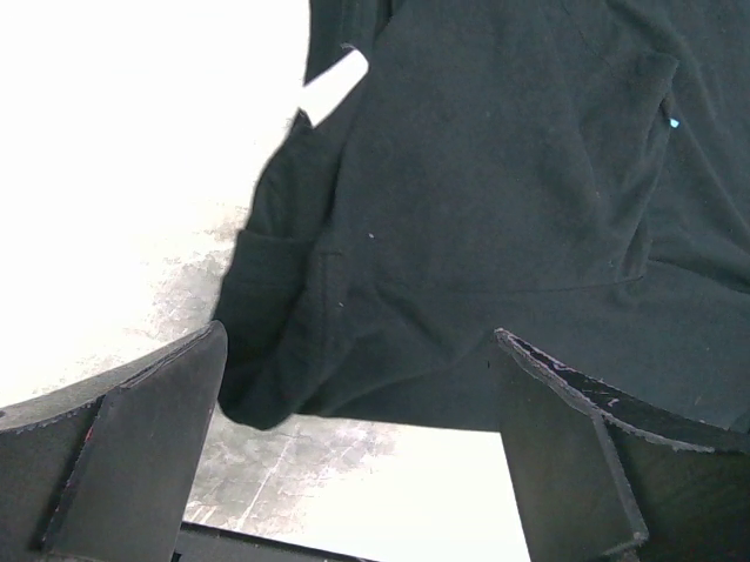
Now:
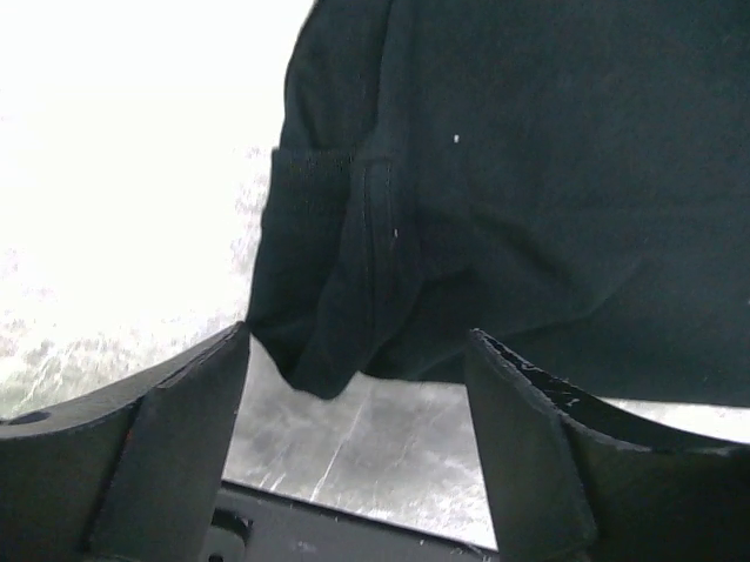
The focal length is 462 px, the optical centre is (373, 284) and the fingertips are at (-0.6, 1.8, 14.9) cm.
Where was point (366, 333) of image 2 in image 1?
[314, 374]
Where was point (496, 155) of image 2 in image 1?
[397, 250]
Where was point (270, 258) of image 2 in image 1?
[230, 312]
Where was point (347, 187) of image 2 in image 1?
[302, 268]
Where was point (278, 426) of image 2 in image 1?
[215, 463]
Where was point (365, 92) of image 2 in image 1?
[319, 202]
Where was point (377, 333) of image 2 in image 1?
[320, 375]
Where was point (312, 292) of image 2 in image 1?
[260, 345]
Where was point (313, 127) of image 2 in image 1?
[275, 220]
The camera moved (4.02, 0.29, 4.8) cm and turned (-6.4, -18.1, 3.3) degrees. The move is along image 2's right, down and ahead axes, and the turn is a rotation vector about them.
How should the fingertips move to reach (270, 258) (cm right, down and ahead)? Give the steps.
In image 1: (230, 312)
Lens distortion: small
Corrected for the turn = (230, 312) rotated by (6.4, 18.1, -3.3) degrees = (381, 264)
Shift in x = 381 − 270 = 111 px
Pixels from centre = 381 − 373 = 8 px
Depth = (focal length × move right − pixels from centre × move ahead) / shift = (462 × 4.02 − 8 × 4.8) / 111 = (1857.24 − 38.4) / 111 = 1818.84 / 111 = 16.4 cm
Right of the camera = (x − centre x) × depth / focal length = (270 − 373) × 16.4 / 462 = -3.7 cm
Down from the camera = (y − centre y) × depth / focal length = (258 − 284) × 16.4 / 462 = -0.9 cm
From the fingertips = (right, down, depth) − fingertips = (-3.7, -0.9, 16.4) − (-0.6, 1.8, 14.9) = (-3.1, -2.7, 1.5) cm
Would the fingertips close on that exact spot? no
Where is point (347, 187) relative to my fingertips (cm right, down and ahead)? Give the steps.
In image 1: (302, 268)
Lens distortion: small
Corrected for the turn = (302, 268) rotated by (6.4, 18.1, -3.3) degrees = (447, 215)
Shift in x = 447 − 347 = 100 px
Pixels from centre = 447 − 373 = 74 px
Depth = (focal length × move right − pixels from centre × move ahead) / shift = (462 × 4.02 − 74 × 4.8) / 100 = (1857.24 − 355.2) / 100 = 1502.04 / 100 = 15.0 cm
Right of the camera = (x − centre x) × depth / focal length = (347 − 373) × 15.0 / 462 = -0.8 cm
Down from the camera = (y − centre y) × depth / focal length = (187 − 284) × 15.0 / 462 = -3.1 cm
From the fingertips = (right, down, depth) − fingertips = (-0.8, -3.1, 15.0) − (-0.6, 1.8, 14.9) = (-0.2, -4.9, 0.1) cm
Would the fingertips close on that exact spot? no
